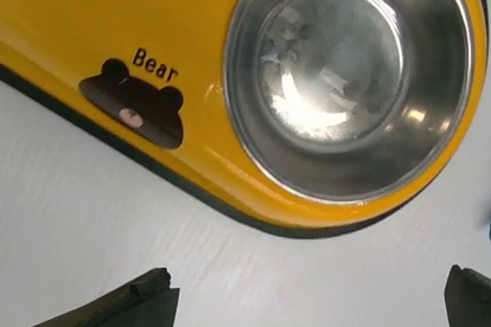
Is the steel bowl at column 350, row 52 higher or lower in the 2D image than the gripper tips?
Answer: higher
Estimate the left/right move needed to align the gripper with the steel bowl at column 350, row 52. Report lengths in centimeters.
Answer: 2.4 cm to the right
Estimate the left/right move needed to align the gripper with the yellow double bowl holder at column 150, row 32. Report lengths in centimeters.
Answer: 7.0 cm to the left
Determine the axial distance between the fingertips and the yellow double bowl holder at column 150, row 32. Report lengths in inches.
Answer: roughly 4.5 in
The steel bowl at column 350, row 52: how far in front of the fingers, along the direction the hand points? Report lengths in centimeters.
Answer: roughly 17.6 cm
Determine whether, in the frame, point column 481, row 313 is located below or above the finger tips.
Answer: below
